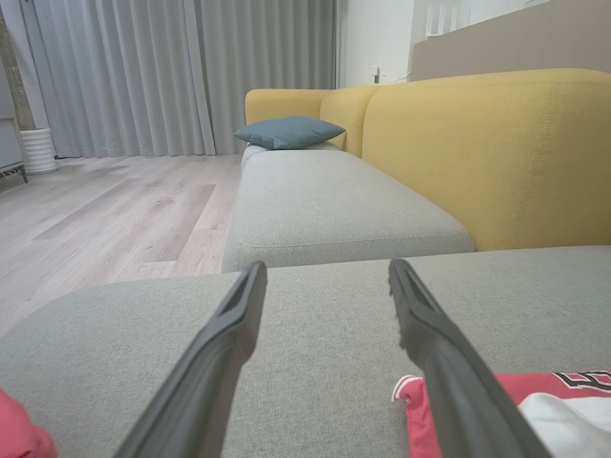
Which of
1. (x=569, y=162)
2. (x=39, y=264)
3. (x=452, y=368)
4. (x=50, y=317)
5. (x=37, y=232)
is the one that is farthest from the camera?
(x=37, y=232)

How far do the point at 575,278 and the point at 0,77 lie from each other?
3.81 metres

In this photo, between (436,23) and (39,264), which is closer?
(39,264)

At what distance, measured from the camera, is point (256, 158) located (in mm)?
1432

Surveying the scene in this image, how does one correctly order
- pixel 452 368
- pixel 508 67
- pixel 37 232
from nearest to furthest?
pixel 452 368
pixel 508 67
pixel 37 232

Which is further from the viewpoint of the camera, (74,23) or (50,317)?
(74,23)

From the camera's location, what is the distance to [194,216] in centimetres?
174.6

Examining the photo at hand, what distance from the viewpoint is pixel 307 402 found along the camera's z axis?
243 millimetres

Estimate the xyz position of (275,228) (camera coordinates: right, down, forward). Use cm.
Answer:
(-6.3, 0.0, 66.7)

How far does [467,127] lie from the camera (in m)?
0.77

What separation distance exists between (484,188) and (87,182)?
275.7 cm

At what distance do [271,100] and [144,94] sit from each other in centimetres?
154.7

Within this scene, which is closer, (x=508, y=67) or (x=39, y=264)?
(x=508, y=67)

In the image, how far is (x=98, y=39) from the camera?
124.91 inches

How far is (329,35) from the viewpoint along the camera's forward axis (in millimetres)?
3408

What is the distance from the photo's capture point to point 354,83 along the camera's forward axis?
280.4 centimetres

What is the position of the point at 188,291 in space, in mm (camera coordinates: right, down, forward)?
(-153, 83, 414)

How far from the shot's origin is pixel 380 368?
10.56 inches

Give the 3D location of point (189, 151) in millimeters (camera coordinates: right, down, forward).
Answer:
(-1299, -879, 3636)

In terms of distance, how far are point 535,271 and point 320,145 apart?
1552 mm

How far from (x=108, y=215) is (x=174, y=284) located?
161.4 centimetres

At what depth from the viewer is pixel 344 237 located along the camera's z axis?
2.128 ft

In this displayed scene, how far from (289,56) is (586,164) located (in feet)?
11.25
